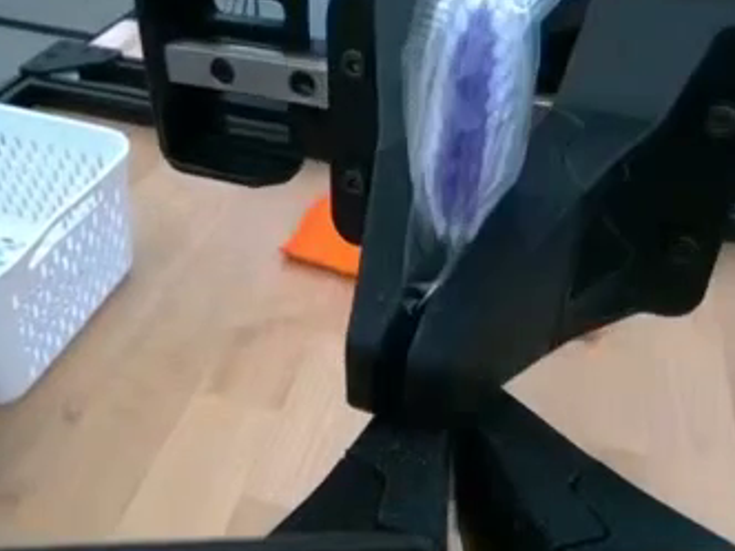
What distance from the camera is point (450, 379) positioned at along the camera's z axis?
0.276ft

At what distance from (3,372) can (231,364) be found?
0.363 ft

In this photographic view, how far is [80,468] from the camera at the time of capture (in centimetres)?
33.8

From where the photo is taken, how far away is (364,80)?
131 mm

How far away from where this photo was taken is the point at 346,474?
7.2cm

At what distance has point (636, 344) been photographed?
0.420m

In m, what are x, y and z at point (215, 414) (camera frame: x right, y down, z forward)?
(-0.077, 0.071, 0.366)

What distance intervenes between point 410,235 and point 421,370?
0.72 inches

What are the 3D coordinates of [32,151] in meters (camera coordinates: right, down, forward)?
(-0.200, -0.074, 0.427)

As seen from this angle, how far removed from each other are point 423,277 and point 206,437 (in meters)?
0.291

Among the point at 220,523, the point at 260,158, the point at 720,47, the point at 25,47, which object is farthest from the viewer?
the point at 25,47

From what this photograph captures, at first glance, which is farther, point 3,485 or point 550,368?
point 550,368

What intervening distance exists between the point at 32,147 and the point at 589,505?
1.420ft

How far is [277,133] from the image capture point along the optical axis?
17.3 centimetres

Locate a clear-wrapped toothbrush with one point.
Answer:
(470, 76)

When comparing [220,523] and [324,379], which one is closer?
[220,523]

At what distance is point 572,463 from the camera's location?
0.073 metres

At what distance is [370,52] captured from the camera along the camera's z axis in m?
0.127
